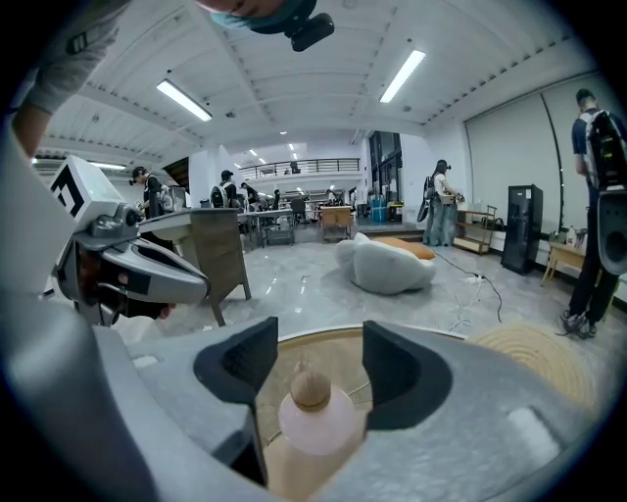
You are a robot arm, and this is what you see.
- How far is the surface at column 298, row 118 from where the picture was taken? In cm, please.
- About 274 cm
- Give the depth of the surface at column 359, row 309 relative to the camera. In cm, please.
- About 98 cm
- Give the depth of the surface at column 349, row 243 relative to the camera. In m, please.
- About 1.25 m
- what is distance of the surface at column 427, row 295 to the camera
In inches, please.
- About 40 in
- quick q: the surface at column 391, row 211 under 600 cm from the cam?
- Yes
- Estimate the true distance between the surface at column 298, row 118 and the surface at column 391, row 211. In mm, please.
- About 4098 mm
